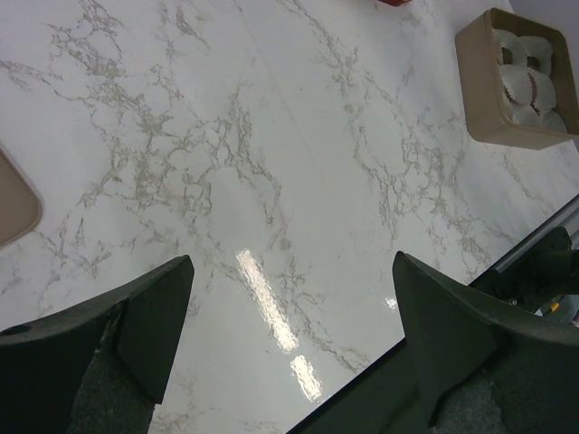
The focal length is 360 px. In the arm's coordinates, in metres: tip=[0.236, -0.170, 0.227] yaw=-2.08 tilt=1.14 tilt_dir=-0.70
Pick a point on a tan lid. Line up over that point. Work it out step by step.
Tan lid: at (14, 203)
Going straight down, the gripper lands at: (210, 283)
Offset right in the image ≈ -0.166 m
Offset up in the image ≈ 0.061 m
Image right, in the arm's axes = (cos(yaw), sin(yaw)) = (cos(-2.08), sin(-2.08)) = (-0.487, -0.873)
Image up, in the arm's axes = (-sin(yaw), cos(yaw)) = (0.873, -0.487)
Move = offset right * image right + offset up * image up = -0.166 * (-0.487, -0.873) + 0.061 * (0.873, -0.487) = (0.134, 0.115) m
Goal = tip + move = (0.236, -0.170) + (0.134, 0.115) = (0.370, -0.055) m
Length of the move = sqrt(0.134^2 + 0.115^2) = 0.177 m
Already lined up (within 0.02 m)? 0.177 >= 0.02, so no
